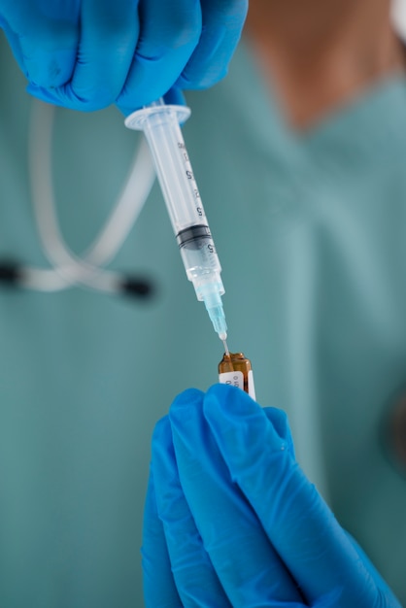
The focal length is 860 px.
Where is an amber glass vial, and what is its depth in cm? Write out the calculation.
Pixel: (237, 372)
Opposite edges: (223, 355), (254, 397)
Size in pixels = √((254 − 223)² + (397 − 355)²) = 52 px
Actual size ≈ 1.9 cm
Distance = focal length × actual size / size in pixels = 860 × 1.9 / 52 = 31.4 cm
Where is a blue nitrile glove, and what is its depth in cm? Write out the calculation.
Pixel: (244, 517)
Opposite edges: (156, 427), (331, 606)
Size in pixels = √((331 − 156)² + (606 − 427)²) = 250 px
Actual size ≈ 8.5 cm
Distance = focal length × actual size / size in pixels = 860 × 8.5 / 250 = 29.2 cm
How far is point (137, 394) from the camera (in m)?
0.417
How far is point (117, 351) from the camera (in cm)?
42.0
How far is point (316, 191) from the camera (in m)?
0.454
